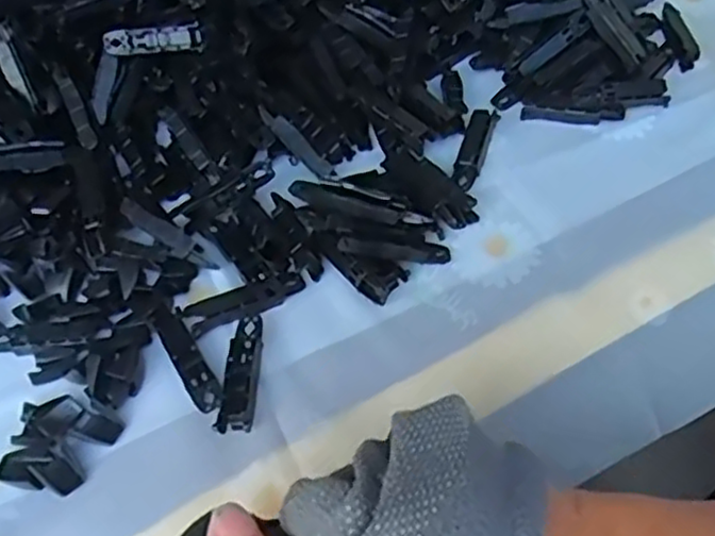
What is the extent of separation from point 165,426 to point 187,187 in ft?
0.520

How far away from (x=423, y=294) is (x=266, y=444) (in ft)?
0.383

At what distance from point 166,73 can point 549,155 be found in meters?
0.260

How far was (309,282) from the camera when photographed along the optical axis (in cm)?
41.6

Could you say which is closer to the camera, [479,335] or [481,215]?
[479,335]

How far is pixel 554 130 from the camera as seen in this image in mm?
467

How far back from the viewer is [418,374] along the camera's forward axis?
37.6cm

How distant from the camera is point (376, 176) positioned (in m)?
0.444

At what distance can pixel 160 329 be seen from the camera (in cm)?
39.9

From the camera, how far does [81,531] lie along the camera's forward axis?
346mm

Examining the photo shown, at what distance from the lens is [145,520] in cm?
34.6

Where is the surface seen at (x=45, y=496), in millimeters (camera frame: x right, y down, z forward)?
(-147, 108, 356)

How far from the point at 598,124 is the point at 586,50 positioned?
5.0 cm

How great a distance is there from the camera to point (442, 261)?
41.5cm

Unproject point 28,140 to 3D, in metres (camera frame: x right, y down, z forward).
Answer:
(-0.200, -0.077, 0.462)

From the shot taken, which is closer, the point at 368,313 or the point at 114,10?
the point at 368,313

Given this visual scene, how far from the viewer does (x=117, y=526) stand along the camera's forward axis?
1.136 ft

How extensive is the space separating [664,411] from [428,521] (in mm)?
202

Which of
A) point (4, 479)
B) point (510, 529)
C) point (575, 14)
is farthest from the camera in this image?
point (575, 14)

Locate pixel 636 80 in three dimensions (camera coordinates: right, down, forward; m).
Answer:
(0.180, -0.121, 0.465)

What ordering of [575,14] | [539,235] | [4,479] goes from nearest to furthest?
[4,479]
[539,235]
[575,14]

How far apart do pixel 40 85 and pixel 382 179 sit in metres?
0.232

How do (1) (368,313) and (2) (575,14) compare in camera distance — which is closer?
(1) (368,313)
